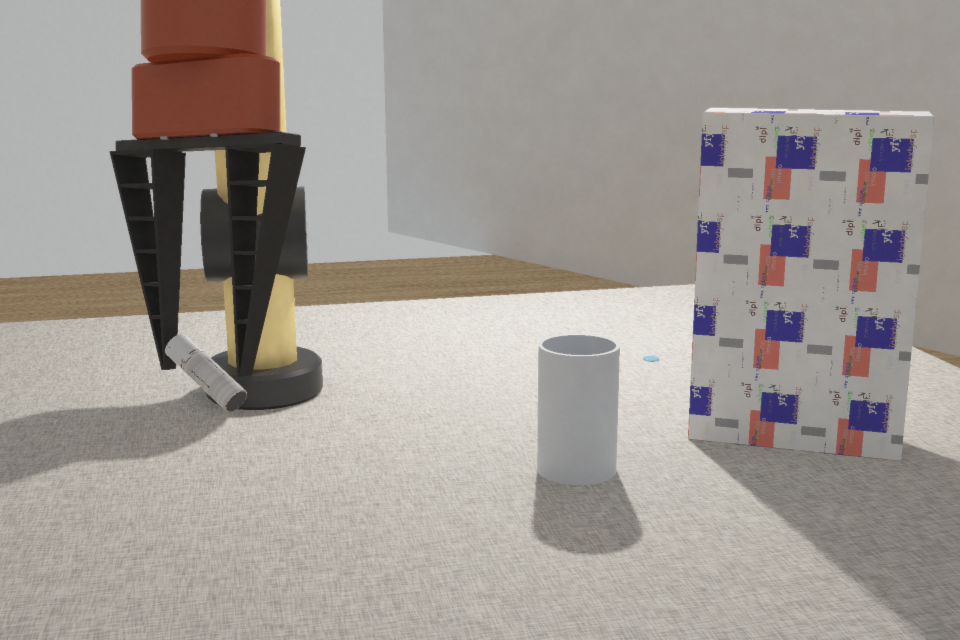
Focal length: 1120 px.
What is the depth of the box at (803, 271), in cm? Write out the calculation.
Physical size ≈ 29.4 cm
Opposite edges: (786, 448), (819, 110)
Size in the image = √((819 − 786)² + (448 − 110)²) = 340 px
Depth = focal length × physical size / size in the image = 1120 × 29.4 / 340 = 96.8 cm
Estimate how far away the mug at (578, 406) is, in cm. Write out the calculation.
Physical size ≈ 12.7 cm
Opposite edges: (577, 484), (579, 334)
Size in the image = √((579 − 577)² + (484 − 334)²) = 150 px
Depth = focal length × physical size / size in the image = 1120 × 12.7 / 150 = 94.8 cm
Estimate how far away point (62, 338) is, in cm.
136.0
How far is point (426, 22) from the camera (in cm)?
574.5
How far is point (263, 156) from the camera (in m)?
1.058
